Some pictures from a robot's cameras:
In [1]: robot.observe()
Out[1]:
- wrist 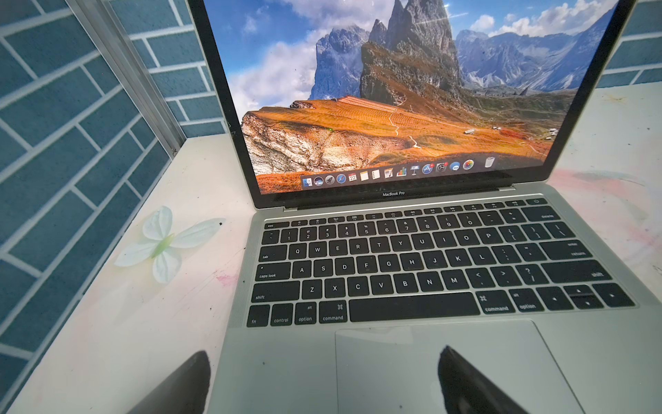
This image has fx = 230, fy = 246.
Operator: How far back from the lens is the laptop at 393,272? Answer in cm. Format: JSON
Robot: {"estimate_cm": 19.2}
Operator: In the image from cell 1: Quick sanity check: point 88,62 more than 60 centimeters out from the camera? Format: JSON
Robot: {"estimate": false}
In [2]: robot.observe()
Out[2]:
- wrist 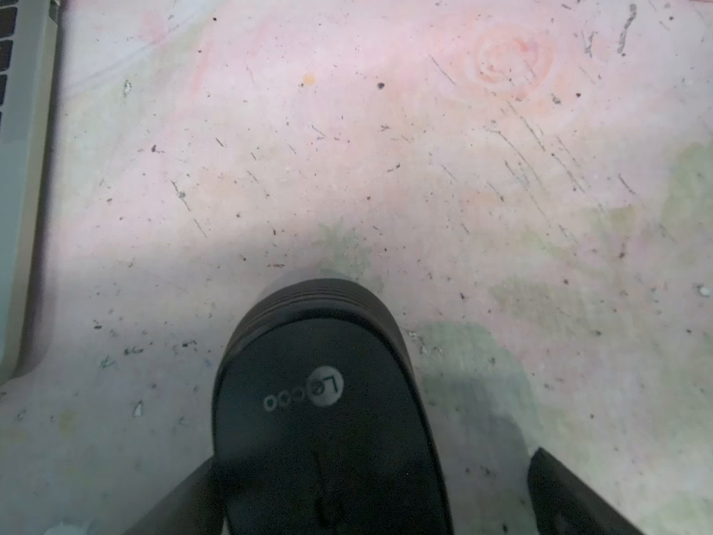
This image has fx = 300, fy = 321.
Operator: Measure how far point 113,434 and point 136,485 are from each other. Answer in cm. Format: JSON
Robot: {"estimate_cm": 1.7}
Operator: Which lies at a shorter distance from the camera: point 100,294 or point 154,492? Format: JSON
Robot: {"estimate": "point 154,492"}
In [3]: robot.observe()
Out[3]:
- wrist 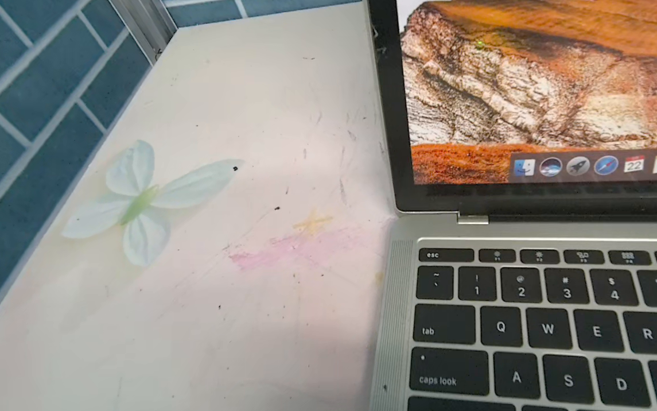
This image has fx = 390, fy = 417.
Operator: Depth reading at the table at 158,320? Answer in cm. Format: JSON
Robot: {"estimate_cm": 21.7}
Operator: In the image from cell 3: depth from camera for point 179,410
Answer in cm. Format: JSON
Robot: {"estimate_cm": 18.3}
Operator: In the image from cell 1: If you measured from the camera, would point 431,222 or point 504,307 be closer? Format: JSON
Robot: {"estimate": "point 504,307"}
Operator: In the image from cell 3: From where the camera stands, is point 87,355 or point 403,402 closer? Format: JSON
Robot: {"estimate": "point 403,402"}
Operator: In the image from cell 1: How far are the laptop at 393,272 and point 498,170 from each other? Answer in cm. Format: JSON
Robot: {"estimate_cm": 14.8}
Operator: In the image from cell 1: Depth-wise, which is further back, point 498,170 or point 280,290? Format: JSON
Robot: {"estimate": "point 498,170"}
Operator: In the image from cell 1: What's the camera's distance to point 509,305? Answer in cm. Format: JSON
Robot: {"estimate_cm": 16.6}
